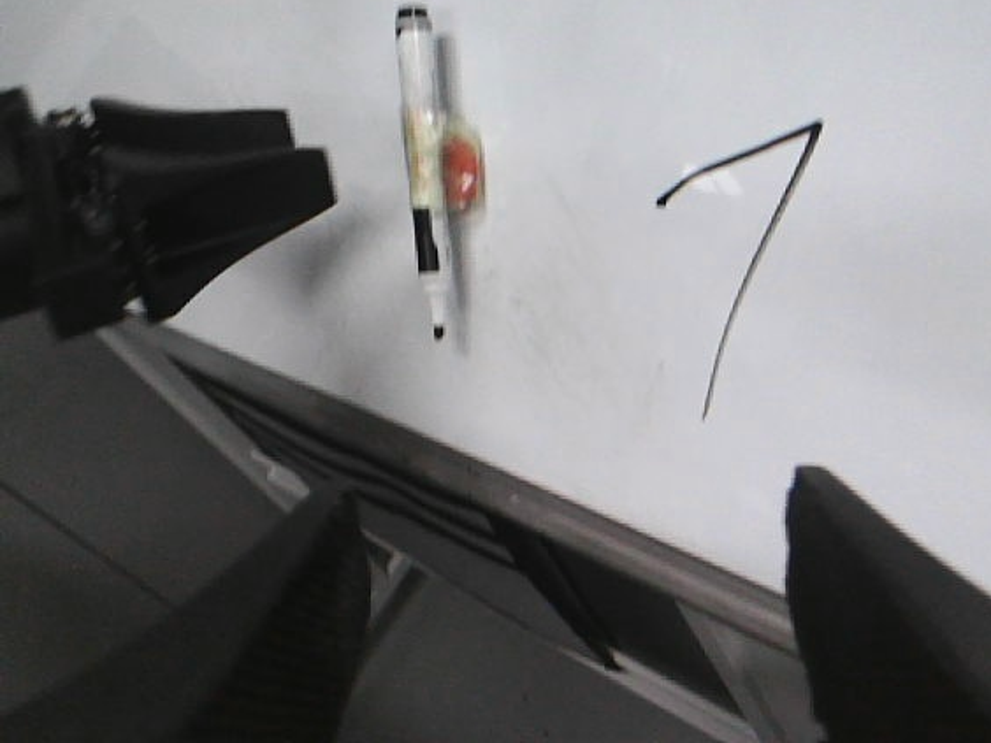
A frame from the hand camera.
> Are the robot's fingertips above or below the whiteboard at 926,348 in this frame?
below
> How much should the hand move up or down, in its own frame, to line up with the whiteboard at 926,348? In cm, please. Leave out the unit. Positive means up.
-3.5
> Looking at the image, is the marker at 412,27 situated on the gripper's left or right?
left
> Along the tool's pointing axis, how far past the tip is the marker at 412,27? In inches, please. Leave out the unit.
10.8
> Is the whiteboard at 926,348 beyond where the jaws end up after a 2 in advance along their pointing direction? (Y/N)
Y
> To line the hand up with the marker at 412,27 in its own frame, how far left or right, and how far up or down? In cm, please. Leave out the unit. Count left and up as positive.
(6.1, 5.2)
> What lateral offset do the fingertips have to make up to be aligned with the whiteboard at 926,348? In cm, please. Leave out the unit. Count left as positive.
-11.0
